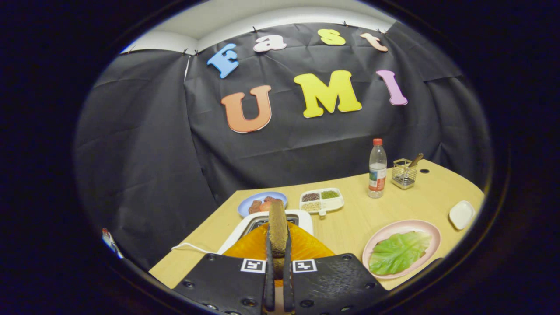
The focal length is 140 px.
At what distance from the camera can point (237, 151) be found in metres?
0.796

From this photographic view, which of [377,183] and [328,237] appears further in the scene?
[377,183]

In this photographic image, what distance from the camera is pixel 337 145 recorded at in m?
0.740

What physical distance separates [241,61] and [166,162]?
0.852 meters

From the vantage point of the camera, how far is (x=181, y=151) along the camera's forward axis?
661mm

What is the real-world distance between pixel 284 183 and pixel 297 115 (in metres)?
0.451

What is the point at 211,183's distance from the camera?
0.824 m

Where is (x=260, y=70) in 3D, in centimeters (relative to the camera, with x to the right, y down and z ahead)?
(-14.2, -62.6, 68.1)

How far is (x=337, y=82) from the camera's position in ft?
2.165

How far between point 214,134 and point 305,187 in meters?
0.618

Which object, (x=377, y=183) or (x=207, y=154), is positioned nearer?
(x=377, y=183)

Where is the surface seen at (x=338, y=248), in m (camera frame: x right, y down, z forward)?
(0.131, 0.247, 0.255)

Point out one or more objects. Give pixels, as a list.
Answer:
- white toaster (302, 217)
- green leaf (399, 251)

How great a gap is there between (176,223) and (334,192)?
85.7cm

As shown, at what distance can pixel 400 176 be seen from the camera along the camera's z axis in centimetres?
40.5

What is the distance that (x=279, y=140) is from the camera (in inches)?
30.17

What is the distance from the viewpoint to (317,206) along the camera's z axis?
44.9 cm

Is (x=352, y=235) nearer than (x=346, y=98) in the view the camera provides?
Yes
